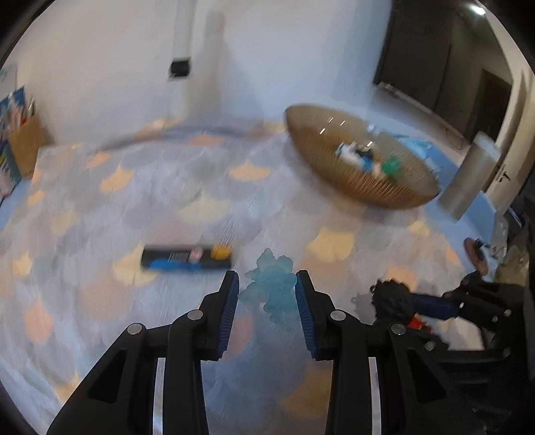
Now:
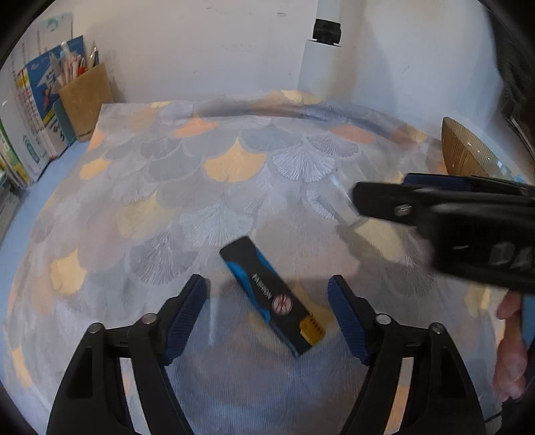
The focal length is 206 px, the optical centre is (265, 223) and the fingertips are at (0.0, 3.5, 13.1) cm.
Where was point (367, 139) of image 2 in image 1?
[215, 142]
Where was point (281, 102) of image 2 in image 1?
[150, 130]
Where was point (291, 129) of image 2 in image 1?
[154, 150]
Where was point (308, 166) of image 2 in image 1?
[158, 173]
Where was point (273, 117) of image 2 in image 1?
[146, 142]
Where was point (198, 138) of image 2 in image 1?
[99, 166]
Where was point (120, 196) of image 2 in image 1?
[53, 212]
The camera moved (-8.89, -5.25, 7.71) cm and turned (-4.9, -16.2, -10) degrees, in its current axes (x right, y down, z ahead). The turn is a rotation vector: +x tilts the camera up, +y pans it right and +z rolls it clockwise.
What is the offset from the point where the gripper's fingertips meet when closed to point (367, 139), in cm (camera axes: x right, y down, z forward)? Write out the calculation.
Same point in image 1: (215, 142)
Lens distortion: too large to triangulate
Depth by eye ≈ 20.5 cm
Right of the camera ≈ 11.9 cm
Down from the camera ≈ -9.9 cm
From the fingertips = (right, down, depth) - fingertips = (11.9, -9.9, 20.5) - (0.0, 3.5, 13.1) = (11.9, -13.4, 7.4) cm
Between the fingers? no
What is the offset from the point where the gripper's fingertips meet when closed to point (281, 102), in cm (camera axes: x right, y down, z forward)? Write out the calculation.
Same point in image 1: (150, 130)
Lens distortion: too large to triangulate
Depth by eye ≈ 20.3 cm
Right of the camera ≈ 1.8 cm
Down from the camera ≈ -13.7 cm
From the fingertips = (right, down, depth) - fingertips = (1.8, -13.7, 20.3) - (0.0, 3.5, 13.1) = (1.8, -17.2, 7.2) cm
Between the fingers? no
